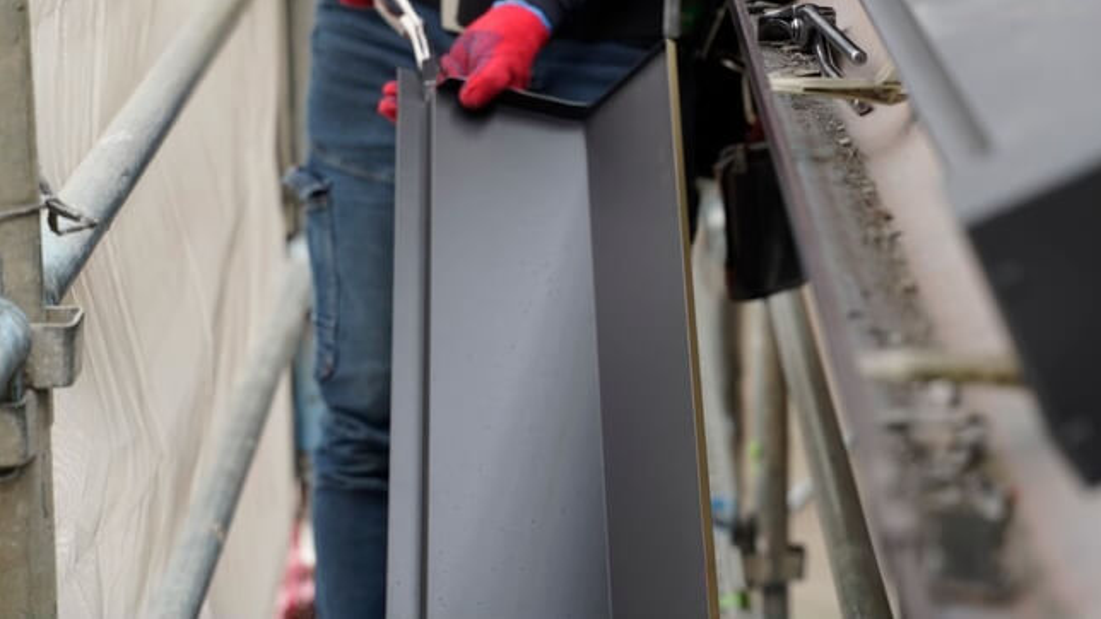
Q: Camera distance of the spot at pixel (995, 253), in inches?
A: Roughly 51.0 inches.
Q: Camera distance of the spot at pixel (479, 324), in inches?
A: Roughly 78.9 inches.
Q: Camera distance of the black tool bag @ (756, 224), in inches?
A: Roughly 91.0 inches.
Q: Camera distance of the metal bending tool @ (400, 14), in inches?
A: Roughly 87.7 inches.
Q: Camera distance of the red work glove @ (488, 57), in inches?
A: Roughly 81.7 inches.
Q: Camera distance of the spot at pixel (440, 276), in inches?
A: Roughly 79.5 inches.
